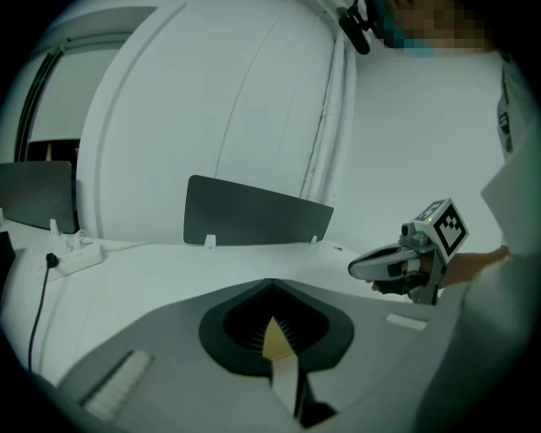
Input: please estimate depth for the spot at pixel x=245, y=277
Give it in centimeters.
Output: 35.4
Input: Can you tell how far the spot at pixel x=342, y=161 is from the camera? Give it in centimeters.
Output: 77.7
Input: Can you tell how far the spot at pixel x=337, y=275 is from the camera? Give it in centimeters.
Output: 48.5
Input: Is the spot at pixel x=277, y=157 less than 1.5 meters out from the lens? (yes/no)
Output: yes
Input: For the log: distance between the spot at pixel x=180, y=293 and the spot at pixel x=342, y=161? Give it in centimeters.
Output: 105.0
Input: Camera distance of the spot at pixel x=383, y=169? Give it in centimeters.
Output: 68.2
